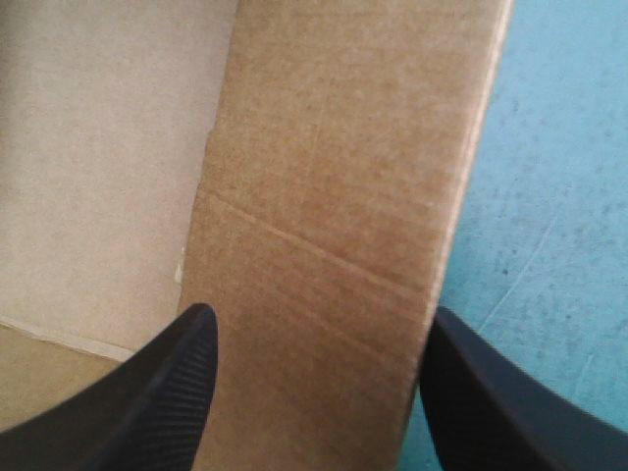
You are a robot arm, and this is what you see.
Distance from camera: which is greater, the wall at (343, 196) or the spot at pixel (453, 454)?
the wall at (343, 196)
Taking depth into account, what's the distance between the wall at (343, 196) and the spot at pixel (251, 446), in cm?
8.9 cm
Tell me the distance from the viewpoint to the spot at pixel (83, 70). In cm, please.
22.9 cm
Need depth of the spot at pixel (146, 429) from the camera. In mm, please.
76 mm
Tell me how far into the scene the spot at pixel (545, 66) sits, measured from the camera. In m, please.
0.203 m
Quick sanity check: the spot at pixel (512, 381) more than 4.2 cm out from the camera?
yes
